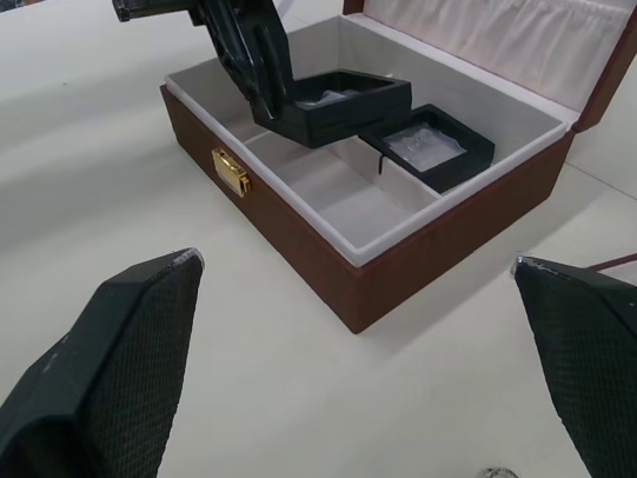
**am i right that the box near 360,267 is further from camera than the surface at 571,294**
yes

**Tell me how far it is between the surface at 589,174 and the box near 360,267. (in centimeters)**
21.8 cm

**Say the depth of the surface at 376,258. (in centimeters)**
21.3 cm

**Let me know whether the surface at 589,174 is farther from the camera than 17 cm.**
yes

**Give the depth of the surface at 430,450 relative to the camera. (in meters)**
0.205 m

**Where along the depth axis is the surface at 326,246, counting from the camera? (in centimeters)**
21.9 cm

